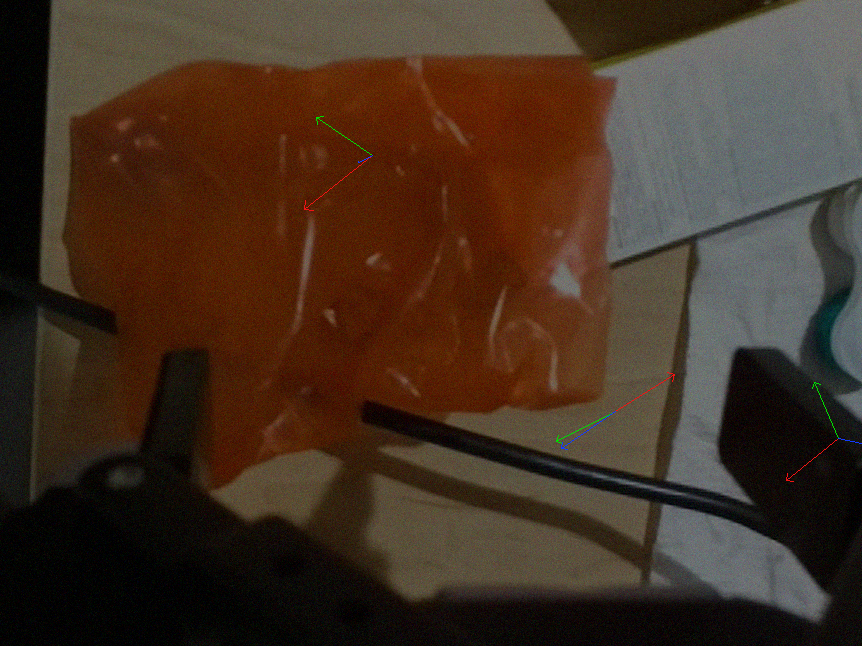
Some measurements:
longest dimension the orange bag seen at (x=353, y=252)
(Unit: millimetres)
roughly 148 mm
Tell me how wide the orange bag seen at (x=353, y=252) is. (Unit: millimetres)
roughly 97 mm
